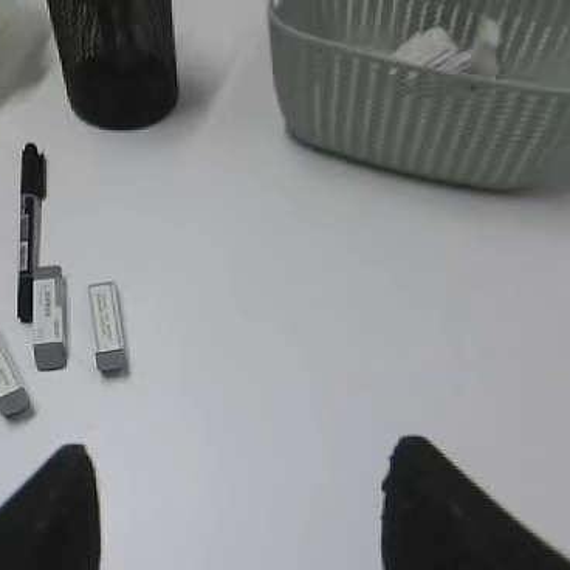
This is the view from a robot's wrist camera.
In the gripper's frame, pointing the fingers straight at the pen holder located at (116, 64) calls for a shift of 70 millimeters to the left and 35 millimeters up.
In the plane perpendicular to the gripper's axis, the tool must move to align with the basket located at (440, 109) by 118 millimeters to the right and 15 millimeters up.
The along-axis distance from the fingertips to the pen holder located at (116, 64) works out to 401 millimeters.
